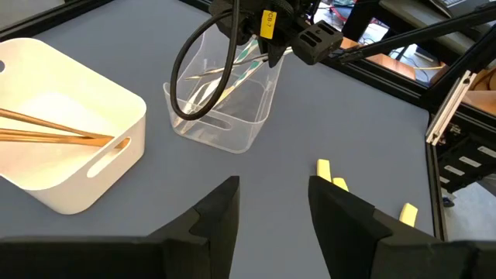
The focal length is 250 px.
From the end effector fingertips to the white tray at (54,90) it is 38.6 centimeters.
